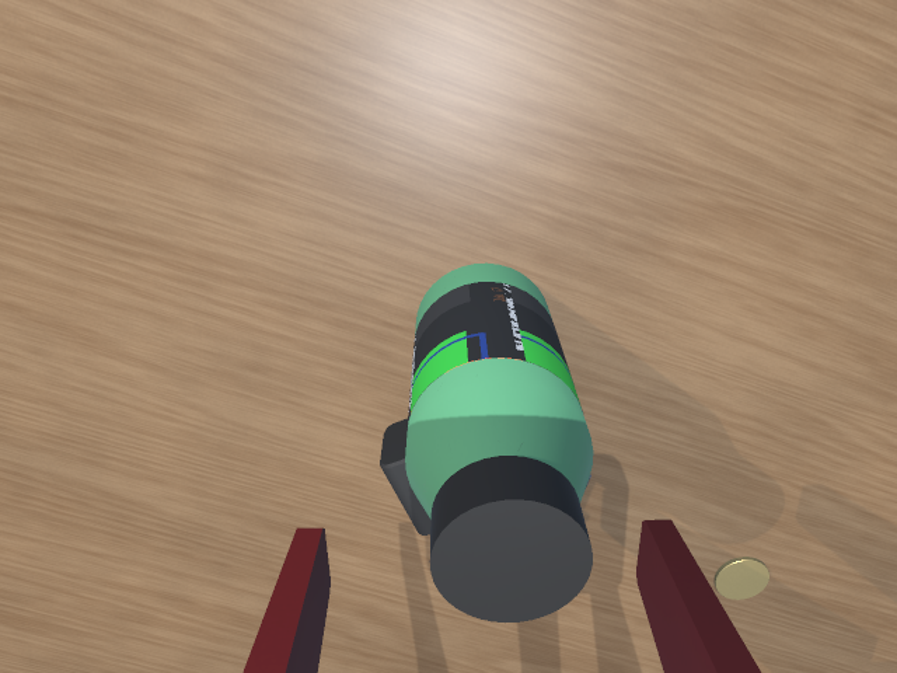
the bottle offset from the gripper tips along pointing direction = 0.9 centimetres
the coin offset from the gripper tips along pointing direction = 9.4 centimetres
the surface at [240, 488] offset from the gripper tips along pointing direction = 9.7 centimetres
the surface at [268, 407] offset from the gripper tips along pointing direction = 9.6 centimetres
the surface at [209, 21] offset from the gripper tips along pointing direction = 9.5 centimetres
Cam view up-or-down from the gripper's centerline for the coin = down
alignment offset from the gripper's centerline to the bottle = 0.3 centimetres right, 1.7 centimetres up
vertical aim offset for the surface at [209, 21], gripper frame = 9.1 centimetres up
